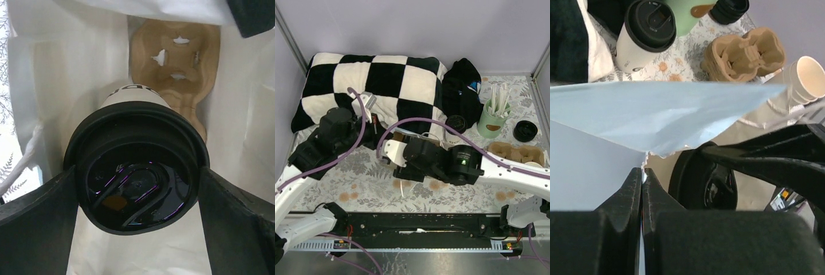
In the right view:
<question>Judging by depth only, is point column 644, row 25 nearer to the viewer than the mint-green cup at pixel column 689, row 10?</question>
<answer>Yes</answer>
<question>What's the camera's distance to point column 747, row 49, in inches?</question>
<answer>23.1 in</answer>
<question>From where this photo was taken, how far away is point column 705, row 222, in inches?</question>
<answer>1.4 in</answer>
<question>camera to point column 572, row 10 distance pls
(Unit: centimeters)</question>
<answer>34.8 cm</answer>
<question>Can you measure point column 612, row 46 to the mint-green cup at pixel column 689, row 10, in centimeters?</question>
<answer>16.7 cm</answer>
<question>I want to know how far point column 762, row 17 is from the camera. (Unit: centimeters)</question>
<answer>80.1 cm</answer>
